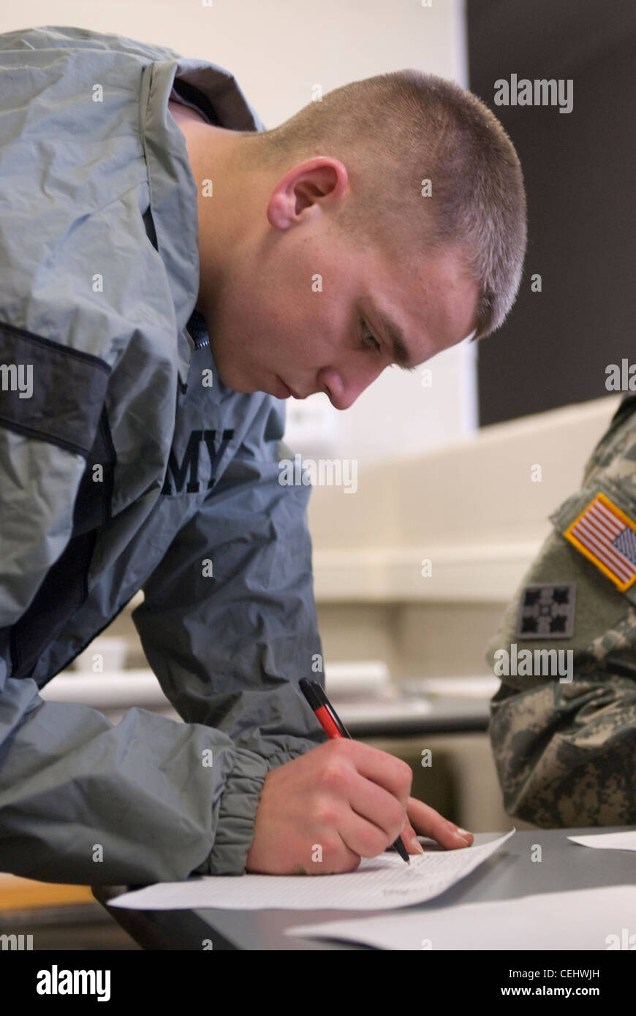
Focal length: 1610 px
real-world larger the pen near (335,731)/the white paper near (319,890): the white paper
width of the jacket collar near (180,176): 8.3 centimetres
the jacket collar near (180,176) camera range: 112.6 centimetres
